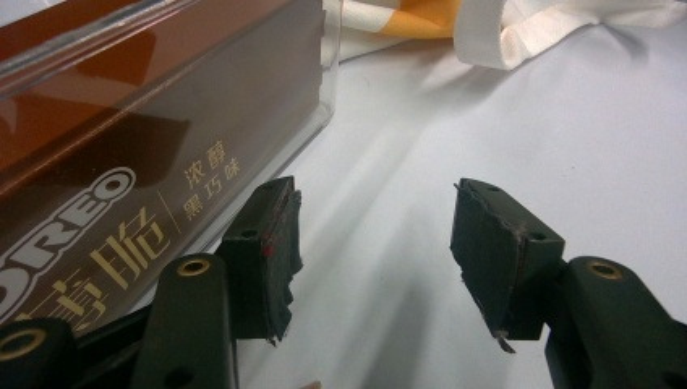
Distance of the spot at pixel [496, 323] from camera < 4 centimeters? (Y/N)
N
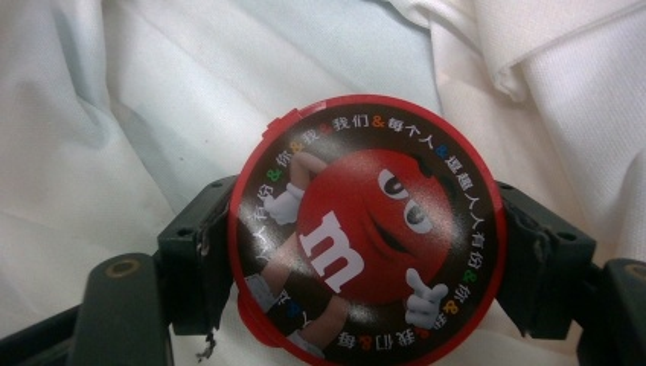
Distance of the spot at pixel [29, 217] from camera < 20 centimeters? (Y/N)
Y
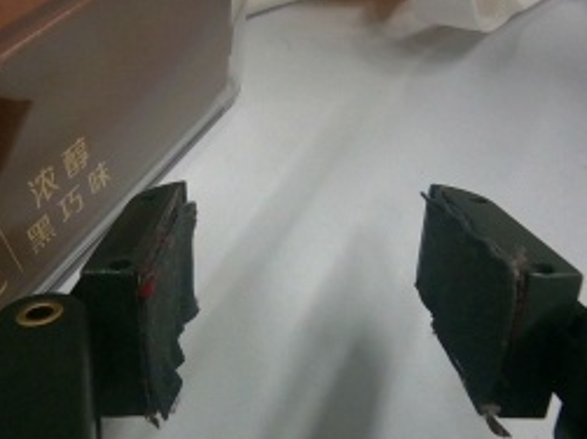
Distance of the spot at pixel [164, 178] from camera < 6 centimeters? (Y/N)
N
